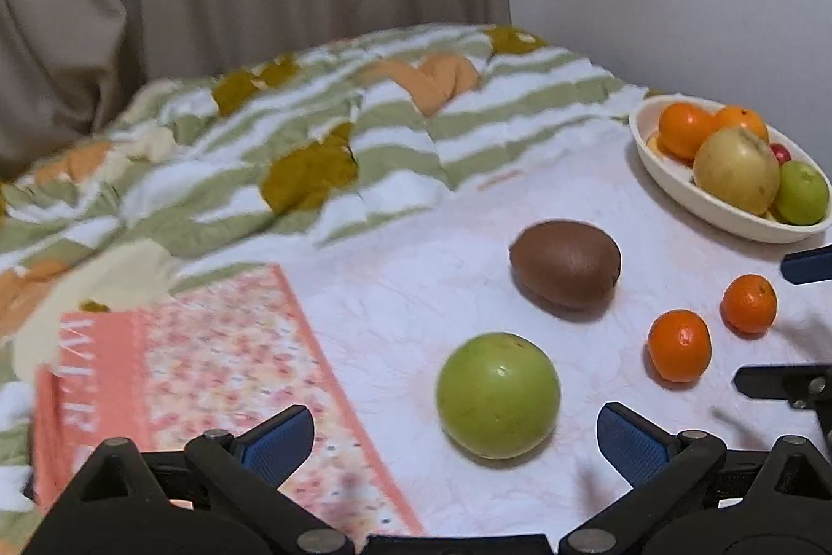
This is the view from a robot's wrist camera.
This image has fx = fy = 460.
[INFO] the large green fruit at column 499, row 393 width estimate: 5.2 centimetres
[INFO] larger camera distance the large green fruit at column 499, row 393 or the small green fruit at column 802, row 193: the small green fruit
